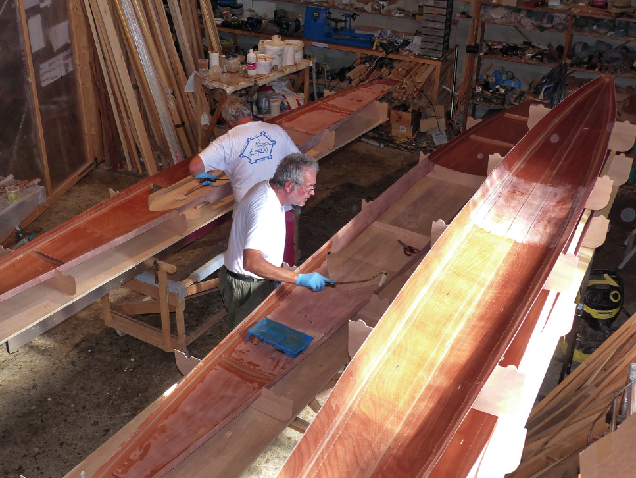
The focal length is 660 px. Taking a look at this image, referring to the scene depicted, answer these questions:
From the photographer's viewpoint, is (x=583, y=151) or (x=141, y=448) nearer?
(x=141, y=448)

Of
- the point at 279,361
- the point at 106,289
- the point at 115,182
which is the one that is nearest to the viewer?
the point at 279,361

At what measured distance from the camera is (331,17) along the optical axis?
1004cm

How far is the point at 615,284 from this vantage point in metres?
5.58

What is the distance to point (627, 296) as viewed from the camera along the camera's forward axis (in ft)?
21.0

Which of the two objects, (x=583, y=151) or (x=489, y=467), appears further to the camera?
(x=583, y=151)

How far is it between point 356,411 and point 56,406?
9.60 feet

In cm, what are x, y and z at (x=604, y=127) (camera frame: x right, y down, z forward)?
(256, -100, 594)

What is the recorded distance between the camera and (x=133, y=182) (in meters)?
8.17

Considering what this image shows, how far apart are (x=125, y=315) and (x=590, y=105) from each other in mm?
4739

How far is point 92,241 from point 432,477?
315 centimetres

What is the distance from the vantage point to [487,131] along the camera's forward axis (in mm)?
6925

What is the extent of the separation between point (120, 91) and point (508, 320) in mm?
5781

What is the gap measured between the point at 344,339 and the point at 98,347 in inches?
99.8

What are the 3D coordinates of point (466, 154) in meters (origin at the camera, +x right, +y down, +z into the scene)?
(1.44, -0.82, 6.43)

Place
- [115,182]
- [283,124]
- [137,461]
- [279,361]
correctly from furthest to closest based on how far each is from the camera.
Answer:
[115,182] > [283,124] > [279,361] > [137,461]

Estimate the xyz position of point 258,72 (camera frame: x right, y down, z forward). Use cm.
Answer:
(-68, -191, 758)

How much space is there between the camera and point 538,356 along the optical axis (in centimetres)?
329

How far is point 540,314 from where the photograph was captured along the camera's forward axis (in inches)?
143

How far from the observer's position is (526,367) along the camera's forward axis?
3.13m

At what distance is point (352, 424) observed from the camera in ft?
9.82

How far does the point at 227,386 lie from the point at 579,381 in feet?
7.05
